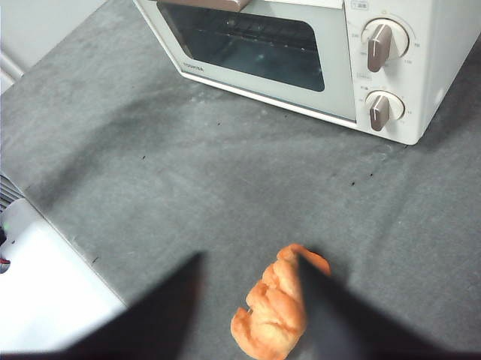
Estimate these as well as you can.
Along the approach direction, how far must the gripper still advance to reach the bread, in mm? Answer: 118
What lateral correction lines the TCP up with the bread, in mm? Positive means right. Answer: 17
